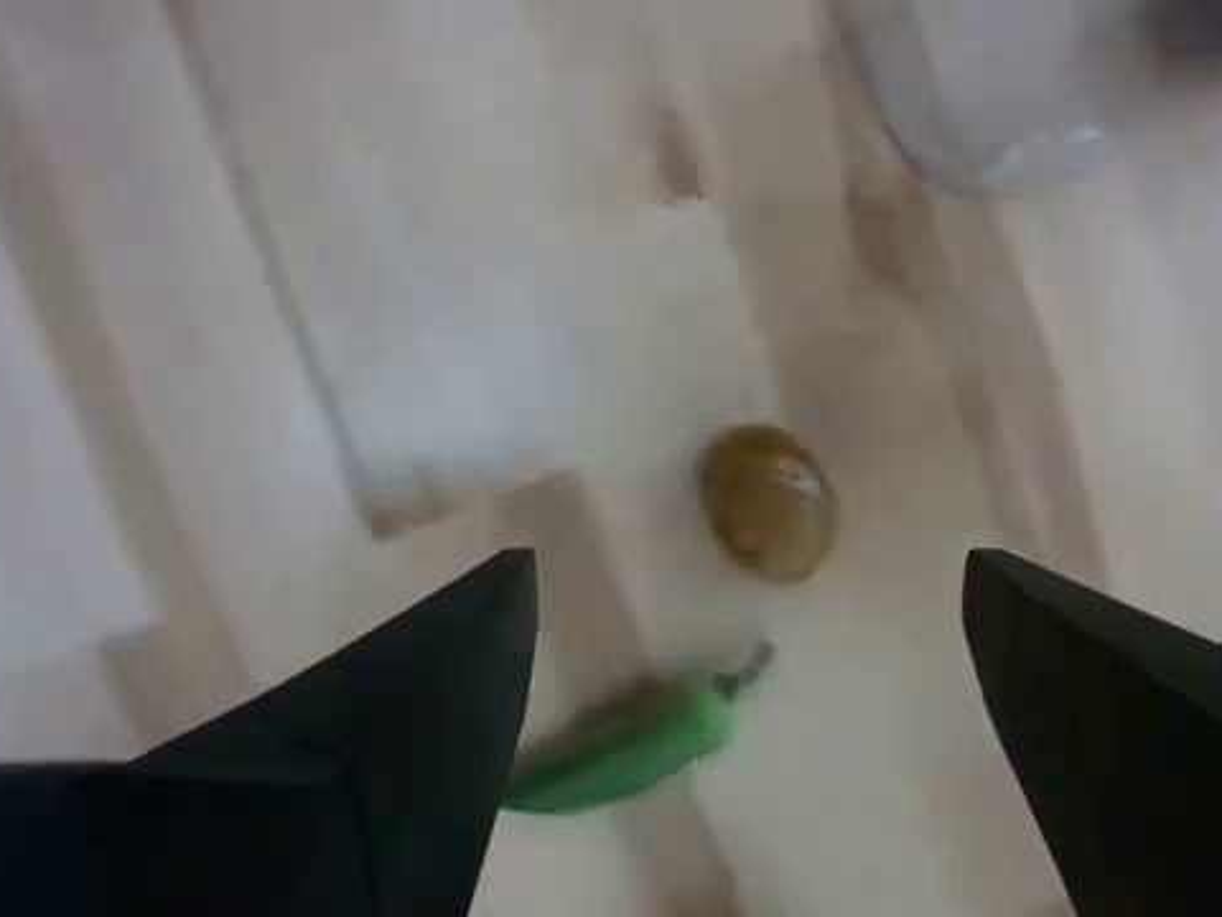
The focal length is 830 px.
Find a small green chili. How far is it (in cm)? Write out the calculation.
Location: (635, 742)
Edge pixels: (514, 809), (739, 696)
Size in pixels = sqrt((739 - 514)^2 + (809 - 696)^2) = 252 px
Real size ≈ 4.9 cm
Depth = focal length * real size / size in pixels = 830 * 4.9 / 252 = 16.1 cm
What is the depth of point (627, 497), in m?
0.169
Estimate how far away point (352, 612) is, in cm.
16.4
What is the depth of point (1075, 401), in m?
0.178
